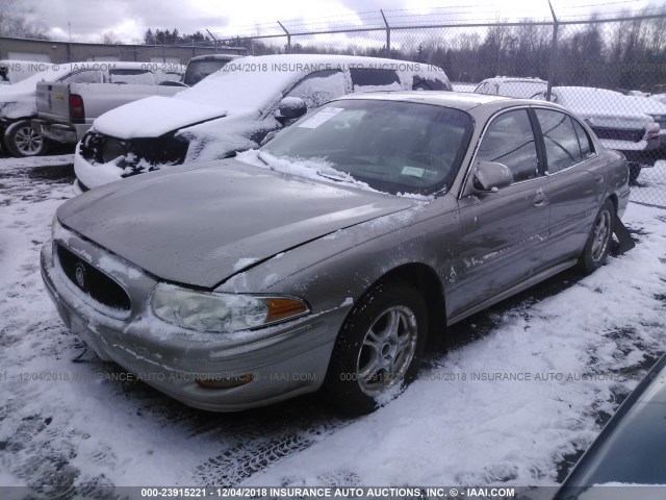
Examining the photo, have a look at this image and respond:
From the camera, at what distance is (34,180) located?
25.8 feet

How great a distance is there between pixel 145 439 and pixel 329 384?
2.88 feet

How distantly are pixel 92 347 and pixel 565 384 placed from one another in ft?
8.44

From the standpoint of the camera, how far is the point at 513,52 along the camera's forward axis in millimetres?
10711

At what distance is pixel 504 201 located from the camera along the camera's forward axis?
3395 millimetres

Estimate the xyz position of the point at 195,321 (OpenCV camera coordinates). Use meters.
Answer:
(-0.55, 0.29, 2.19)

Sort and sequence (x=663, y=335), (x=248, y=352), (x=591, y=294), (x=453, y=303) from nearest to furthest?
(x=248, y=352), (x=453, y=303), (x=663, y=335), (x=591, y=294)

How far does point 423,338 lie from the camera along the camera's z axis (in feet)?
9.96

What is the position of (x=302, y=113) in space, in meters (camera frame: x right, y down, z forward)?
(-0.31, -1.38, 5.49)

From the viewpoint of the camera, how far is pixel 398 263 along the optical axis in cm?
267

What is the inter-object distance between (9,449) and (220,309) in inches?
46.8

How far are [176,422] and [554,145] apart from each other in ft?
10.7

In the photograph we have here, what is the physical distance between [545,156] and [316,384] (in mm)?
2538

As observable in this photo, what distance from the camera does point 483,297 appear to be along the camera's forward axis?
11.2ft

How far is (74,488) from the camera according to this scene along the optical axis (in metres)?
2.23

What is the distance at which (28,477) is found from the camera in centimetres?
226

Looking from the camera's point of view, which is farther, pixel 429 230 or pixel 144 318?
pixel 429 230

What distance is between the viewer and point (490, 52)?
1076 cm

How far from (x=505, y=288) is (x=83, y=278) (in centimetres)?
255

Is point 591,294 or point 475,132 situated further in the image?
point 591,294

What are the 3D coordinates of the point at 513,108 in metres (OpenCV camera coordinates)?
(1.26, -0.98, 3.80)

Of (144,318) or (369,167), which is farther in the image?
(369,167)

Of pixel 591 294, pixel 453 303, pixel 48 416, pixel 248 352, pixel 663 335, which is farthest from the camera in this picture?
pixel 591 294
